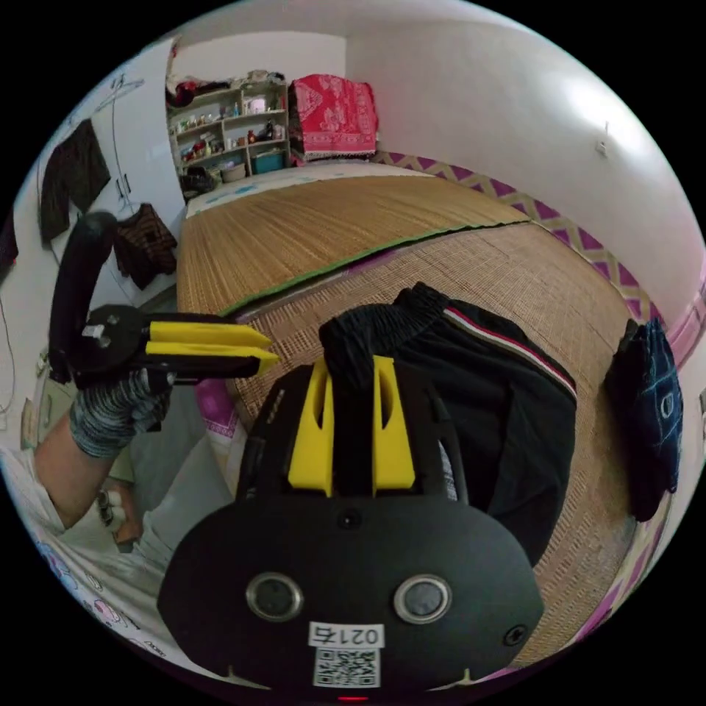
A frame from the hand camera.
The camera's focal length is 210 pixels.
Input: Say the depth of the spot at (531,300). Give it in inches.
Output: It's 14.7 inches away.
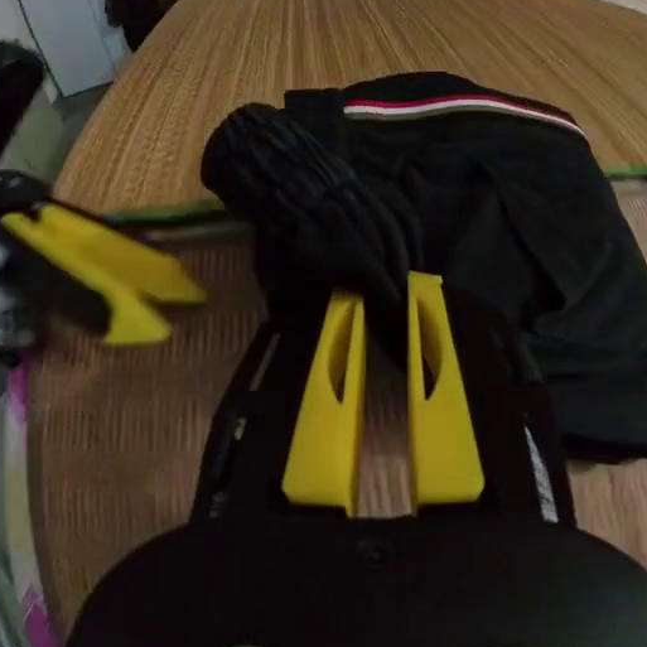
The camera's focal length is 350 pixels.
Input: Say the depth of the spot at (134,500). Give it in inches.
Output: It's 8.5 inches away.
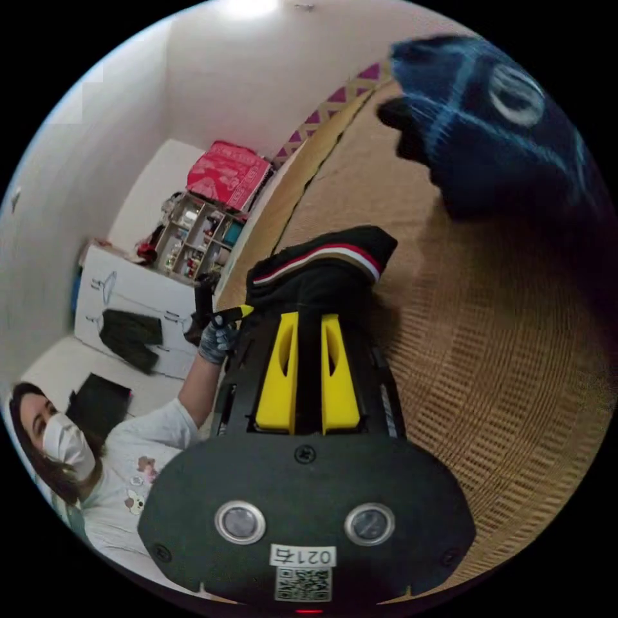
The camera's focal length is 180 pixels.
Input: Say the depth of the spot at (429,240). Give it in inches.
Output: It's 6.7 inches away.
